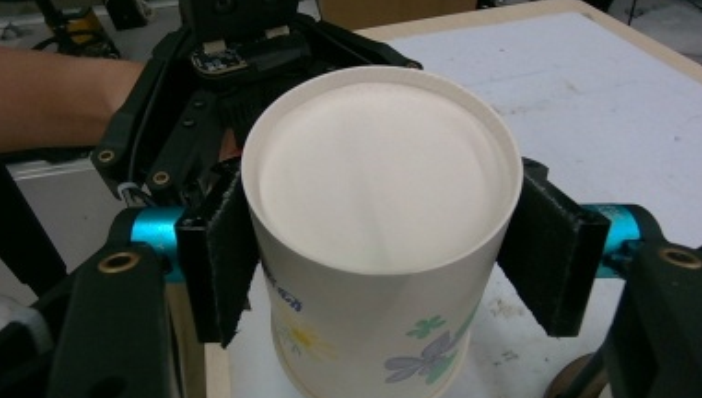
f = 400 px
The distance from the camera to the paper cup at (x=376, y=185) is 8.4cm.
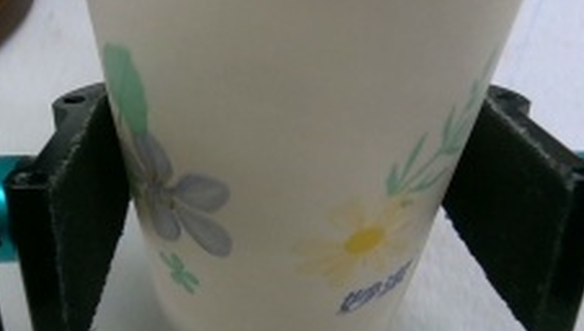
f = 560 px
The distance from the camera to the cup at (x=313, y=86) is 6.4cm.
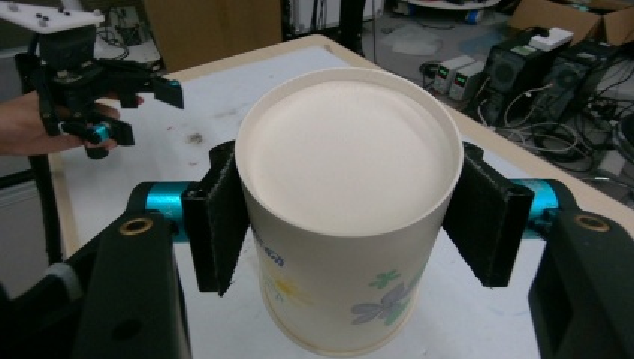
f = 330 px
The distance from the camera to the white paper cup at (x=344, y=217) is 7.6cm.
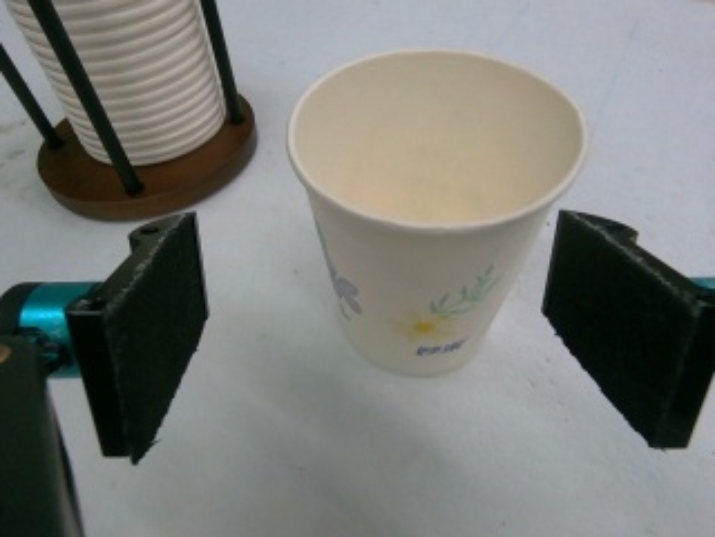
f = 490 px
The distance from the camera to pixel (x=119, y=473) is 14.2cm.
